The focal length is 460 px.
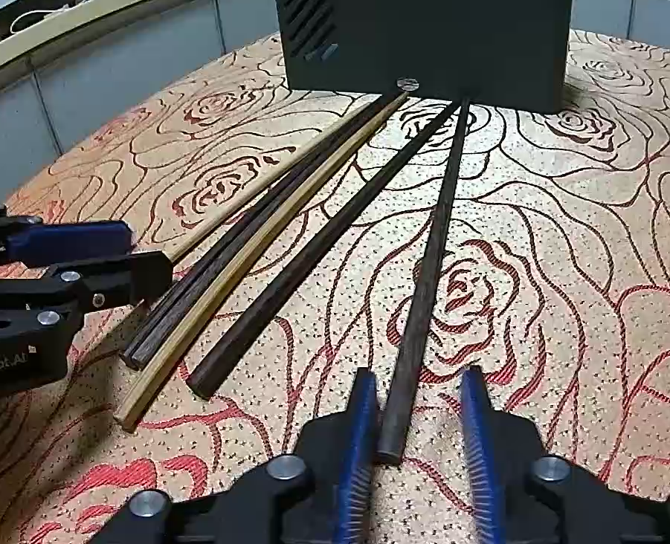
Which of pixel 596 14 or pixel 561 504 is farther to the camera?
pixel 596 14

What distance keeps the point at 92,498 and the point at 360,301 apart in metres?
0.11

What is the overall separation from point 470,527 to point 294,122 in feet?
0.84

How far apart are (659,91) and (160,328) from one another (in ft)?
1.30

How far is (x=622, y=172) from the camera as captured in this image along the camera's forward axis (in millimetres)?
203

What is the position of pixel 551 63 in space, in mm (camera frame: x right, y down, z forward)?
(129, -131, 239)

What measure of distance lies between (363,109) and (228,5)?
778 millimetres

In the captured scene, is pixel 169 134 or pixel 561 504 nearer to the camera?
pixel 561 504

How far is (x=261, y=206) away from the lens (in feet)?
0.69

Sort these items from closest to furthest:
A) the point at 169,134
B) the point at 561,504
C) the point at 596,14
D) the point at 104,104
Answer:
the point at 561,504, the point at 169,134, the point at 104,104, the point at 596,14

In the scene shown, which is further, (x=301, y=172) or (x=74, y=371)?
(x=301, y=172)

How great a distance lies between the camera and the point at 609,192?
19.1 centimetres

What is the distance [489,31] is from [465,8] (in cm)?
2.1

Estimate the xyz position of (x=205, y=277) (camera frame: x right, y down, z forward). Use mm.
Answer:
(-51, 2, 175)

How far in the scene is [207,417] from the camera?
13.3 cm

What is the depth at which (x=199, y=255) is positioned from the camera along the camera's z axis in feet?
0.64

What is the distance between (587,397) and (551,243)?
0.239 ft

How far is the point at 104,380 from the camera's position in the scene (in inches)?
5.87

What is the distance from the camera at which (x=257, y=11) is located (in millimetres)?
936

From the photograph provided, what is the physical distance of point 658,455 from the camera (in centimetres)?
9.7

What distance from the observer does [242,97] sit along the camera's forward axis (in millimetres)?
342

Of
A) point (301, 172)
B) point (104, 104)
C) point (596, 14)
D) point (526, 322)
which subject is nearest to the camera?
point (526, 322)

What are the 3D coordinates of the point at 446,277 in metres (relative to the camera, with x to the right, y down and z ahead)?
(0.040, 0.002, 0.163)
